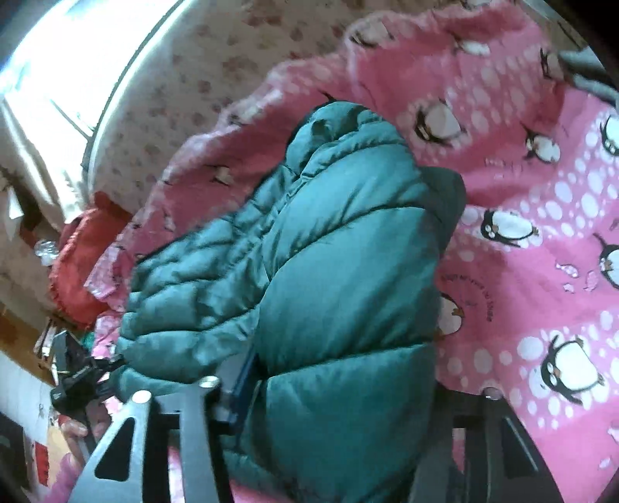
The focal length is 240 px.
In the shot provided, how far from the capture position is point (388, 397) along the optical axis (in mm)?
63

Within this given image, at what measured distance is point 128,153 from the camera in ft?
1.24

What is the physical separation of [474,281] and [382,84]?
0.21m

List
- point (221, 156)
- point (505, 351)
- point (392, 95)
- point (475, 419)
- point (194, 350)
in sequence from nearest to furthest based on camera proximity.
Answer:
point (475, 419), point (505, 351), point (194, 350), point (392, 95), point (221, 156)

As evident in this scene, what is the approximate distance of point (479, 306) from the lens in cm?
13.4

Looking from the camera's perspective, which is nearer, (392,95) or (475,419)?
(475,419)

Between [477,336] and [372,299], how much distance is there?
104 mm

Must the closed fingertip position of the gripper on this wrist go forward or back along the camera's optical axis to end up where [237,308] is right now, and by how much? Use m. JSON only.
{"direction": "forward", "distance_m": 0.035}

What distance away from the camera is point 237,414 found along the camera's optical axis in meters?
0.07

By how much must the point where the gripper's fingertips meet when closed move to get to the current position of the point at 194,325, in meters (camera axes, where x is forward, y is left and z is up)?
(0.034, 0.090, -0.002)

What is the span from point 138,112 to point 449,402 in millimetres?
603

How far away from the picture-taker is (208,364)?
0.464ft

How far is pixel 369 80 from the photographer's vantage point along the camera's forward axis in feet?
0.61

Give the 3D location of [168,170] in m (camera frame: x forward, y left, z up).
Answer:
(0.313, 0.233, 0.169)

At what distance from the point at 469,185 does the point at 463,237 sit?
0.06m

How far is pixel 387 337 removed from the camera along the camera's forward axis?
0.07 metres

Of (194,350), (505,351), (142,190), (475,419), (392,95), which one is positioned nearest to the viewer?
(475,419)

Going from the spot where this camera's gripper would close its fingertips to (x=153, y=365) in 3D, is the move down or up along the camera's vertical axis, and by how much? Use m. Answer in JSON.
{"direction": "down", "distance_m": 0.040}

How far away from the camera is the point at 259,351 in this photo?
0.326 feet

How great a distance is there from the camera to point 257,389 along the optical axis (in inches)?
3.50

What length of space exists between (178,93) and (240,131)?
0.20 m

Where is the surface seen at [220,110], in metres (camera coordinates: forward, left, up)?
(0.274, 0.135, 0.242)

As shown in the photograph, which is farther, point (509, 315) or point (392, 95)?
point (392, 95)

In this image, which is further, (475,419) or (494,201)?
(494,201)

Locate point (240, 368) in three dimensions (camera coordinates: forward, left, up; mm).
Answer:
(84, 27, -36)

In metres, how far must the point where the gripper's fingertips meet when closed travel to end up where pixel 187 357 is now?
0.10

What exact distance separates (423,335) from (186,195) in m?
0.40
